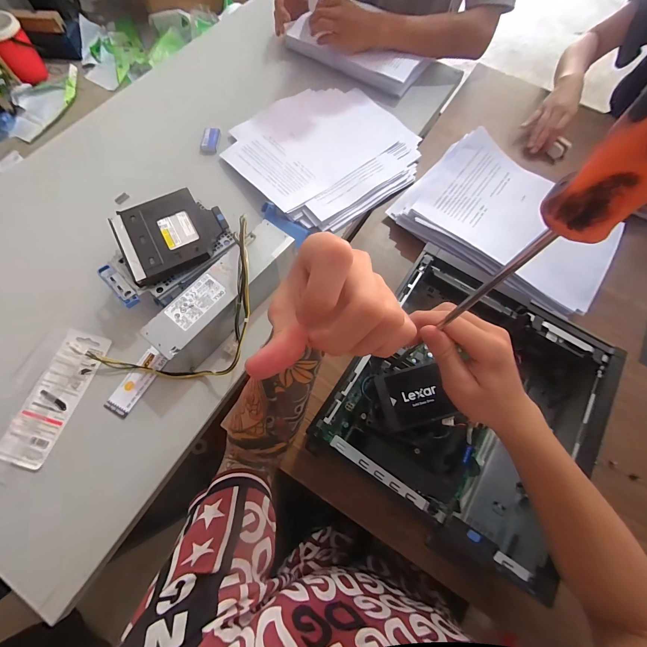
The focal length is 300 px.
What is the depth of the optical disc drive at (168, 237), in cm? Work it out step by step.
Edge pixels: (124, 259), (223, 218)
Actual size: about 16.4 cm
Apparent size = sqrt((223 - 124)^2 + (259 - 218)^2) = 107 px
Depth = focal length * actual size / apparent size = 300 * 16.4 / 107 = 46.0 cm
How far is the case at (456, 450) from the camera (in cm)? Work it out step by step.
Edge pixels: (307, 436), (559, 578)
Actual size: about 38.5 cm
Apparent size = sqrt((559 - 307)^2 + (578 - 436)^2) = 289 px
Depth = focal length * actual size / apparent size = 300 * 38.5 / 289 = 40.0 cm
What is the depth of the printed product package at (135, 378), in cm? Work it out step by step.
Edge pixels: (159, 353), (113, 413)
Actual size: about 10.8 cm
Apparent size = sqrt((159 - 113)^2 + (413 - 353)^2) = 76 px
Depth = focal length * actual size / apparent size = 300 * 10.8 / 76 = 42.6 cm
